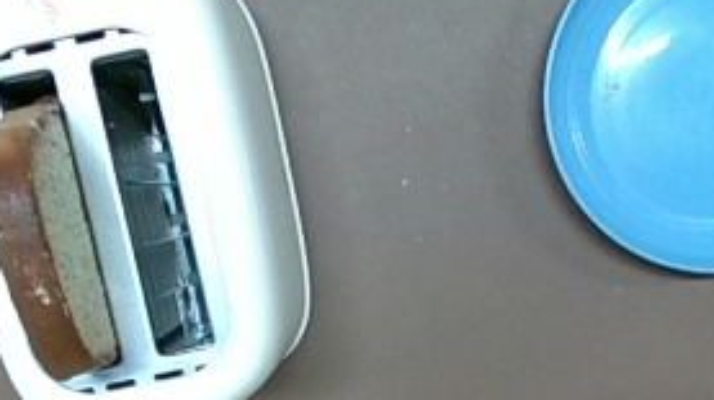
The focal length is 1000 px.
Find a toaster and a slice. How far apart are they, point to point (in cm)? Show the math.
Toaster: pixel (94, 14), depth ≈ 41.3 cm
Slice: pixel (27, 158), depth ≈ 36.5 cm
Difference across the image ≈ 7.0 cm
Depth difference = 41.3 - 36.5 = 4.8 cm
Straight-line distance = √(difference across the image² + depth difference²) = √(7.0² + 4.8²) = 8.5 cm
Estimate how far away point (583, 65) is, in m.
0.561
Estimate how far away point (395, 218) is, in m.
0.586
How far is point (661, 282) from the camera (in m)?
0.591
